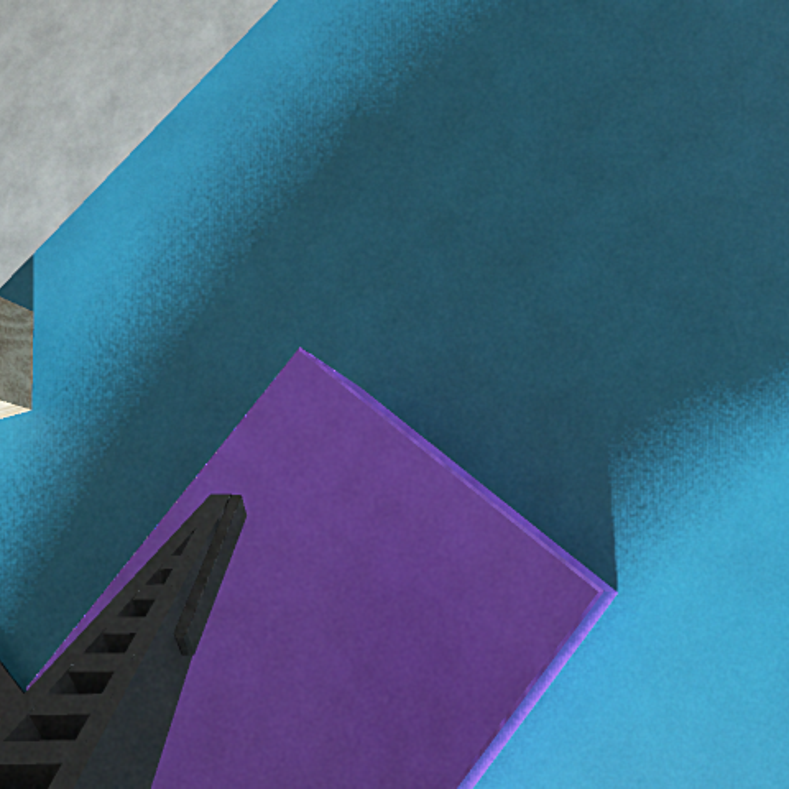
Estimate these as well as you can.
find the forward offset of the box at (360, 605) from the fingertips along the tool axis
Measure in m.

0.008

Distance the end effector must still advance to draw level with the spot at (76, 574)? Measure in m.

0.059

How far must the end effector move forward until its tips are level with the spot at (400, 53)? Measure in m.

0.175

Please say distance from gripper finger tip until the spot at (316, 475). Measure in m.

0.064

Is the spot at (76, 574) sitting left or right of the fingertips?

left

